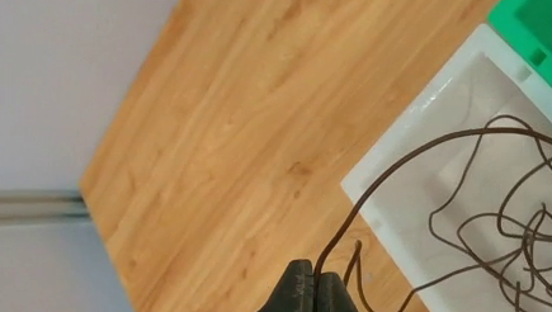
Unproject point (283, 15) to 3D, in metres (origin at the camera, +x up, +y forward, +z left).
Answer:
(0.117, 0.478, -0.008)

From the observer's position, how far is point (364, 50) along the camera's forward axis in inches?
16.39

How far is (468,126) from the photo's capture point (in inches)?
12.77

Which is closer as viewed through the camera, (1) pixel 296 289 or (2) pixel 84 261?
(1) pixel 296 289

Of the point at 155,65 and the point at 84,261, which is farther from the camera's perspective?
the point at 84,261

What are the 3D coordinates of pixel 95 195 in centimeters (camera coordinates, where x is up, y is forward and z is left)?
(-5.0, 68.3, 21.8)

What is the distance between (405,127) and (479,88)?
0.045 metres

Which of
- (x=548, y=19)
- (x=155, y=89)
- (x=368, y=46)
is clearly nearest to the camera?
(x=548, y=19)

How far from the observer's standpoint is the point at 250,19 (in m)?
0.505

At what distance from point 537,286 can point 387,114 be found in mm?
158

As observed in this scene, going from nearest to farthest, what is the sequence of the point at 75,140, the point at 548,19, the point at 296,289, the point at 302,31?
the point at 296,289
the point at 548,19
the point at 302,31
the point at 75,140

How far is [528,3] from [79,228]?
23.87 inches

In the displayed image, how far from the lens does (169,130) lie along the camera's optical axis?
58.2 centimetres

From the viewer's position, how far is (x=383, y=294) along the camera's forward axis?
39.2 centimetres

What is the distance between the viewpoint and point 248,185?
19.59 inches

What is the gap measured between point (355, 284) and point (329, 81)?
0.525 feet

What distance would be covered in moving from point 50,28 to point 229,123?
7.45 inches

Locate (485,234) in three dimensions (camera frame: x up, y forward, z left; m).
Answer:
(-0.050, 0.338, -0.134)

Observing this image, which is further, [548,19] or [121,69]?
[121,69]

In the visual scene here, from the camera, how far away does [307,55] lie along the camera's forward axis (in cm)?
45.6

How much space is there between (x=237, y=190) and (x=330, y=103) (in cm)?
12.8

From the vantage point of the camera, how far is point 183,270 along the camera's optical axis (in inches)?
21.99

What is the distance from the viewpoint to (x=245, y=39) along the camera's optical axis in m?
0.509
